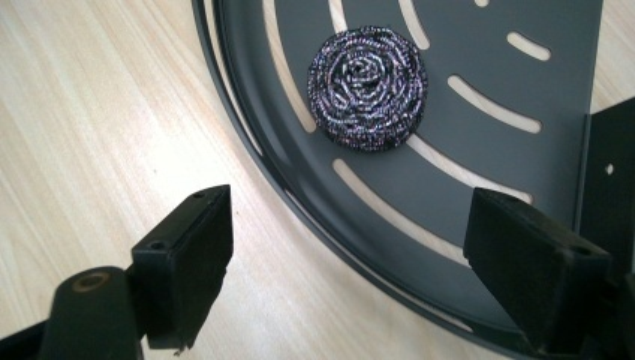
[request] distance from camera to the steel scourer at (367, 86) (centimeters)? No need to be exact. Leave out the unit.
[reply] 15
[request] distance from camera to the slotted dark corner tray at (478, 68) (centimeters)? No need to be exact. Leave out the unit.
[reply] 18
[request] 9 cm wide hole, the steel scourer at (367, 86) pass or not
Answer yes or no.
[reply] Yes.
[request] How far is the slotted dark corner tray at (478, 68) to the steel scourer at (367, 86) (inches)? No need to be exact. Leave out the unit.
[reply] 3
